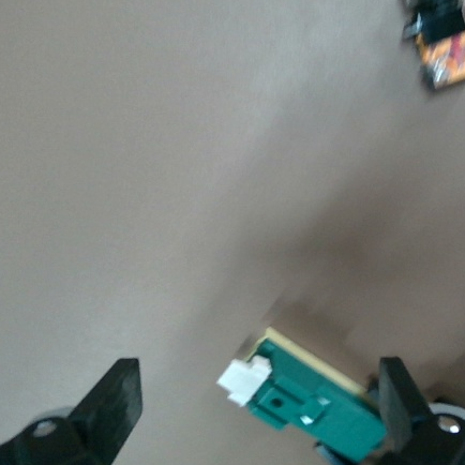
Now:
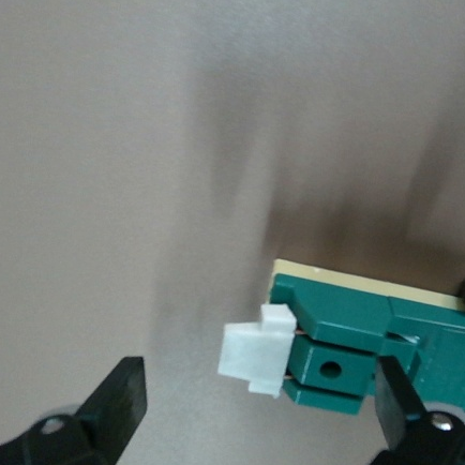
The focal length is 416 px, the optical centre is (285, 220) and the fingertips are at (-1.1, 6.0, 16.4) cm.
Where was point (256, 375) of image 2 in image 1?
[236, 391]
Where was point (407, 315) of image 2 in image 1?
[327, 388]
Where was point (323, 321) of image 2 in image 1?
[283, 375]
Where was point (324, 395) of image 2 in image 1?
[266, 415]
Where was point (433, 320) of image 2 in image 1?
[339, 396]
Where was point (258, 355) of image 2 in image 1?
[243, 381]
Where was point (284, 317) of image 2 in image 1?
[265, 367]
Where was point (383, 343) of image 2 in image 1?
[309, 398]
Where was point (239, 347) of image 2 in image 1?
[234, 374]
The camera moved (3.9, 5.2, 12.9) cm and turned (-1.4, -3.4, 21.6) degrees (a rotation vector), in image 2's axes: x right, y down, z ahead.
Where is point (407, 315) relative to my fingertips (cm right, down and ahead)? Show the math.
In image 1: (327, 388)
Lens distortion: small
With the camera's turn undone = (327, 388) rotated by (1.4, 3.4, -21.6) degrees = (408, 347)
Parallax in y = 347 - 315 = 32 px
Pixels from centre = 347 - 220 = 127 px
Depth = (focal length · move down - pixels from centre · move ahead) / parallax = (416 · 5.2 - 127 · 12.9) / 32 = (2163.2 - 1638.3) / 32 = 524.9 / 32 = 16.4 cm
Right of the camera = (x - centre x) · depth / focal length = (407 - 285) · 16.4 / 416 = 4.8 cm
Down from the camera = (y - centre y) · depth / focal length = (315 - 220) · 16.4 / 416 = 3.7 cm
From the fingertips = (right, down, depth) - fingertips = (4.8, 3.7, 16.4) - (-1.1, 6.0, 16.4) = (5.9, -2.3, 0.0) cm
Between the fingers? no
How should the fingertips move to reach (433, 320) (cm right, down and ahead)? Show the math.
In image 1: (339, 396)
Lens distortion: small
With the camera's turn undone = (339, 396) rotated by (1.4, 3.4, -21.6) degrees = (423, 350)
Parallax in y = 350 - 320 = 30 px
Pixels from centre = 350 - 220 = 130 px
Depth = (focal length · move down - pixels from centre · move ahead) / parallax = (416 · 5.2 - 130 · 12.9) / 30 = (2163.2 - 1677) / 30 = 486.2 / 30 = 16.2 cm
Right of the camera = (x - centre x) · depth / focal length = (433 - 285) · 16.2 / 416 = 5.8 cm
Down from the camera = (y - centre y) · depth / focal length = (320 - 220) · 16.2 / 416 = 3.9 cm
From the fingertips = (right, down, depth) - fingertips = (5.8, 3.9, 16.2) - (-1.1, 6.0, 16.4) = (6.9, -2.1, -0.2) cm
Between the fingers? no
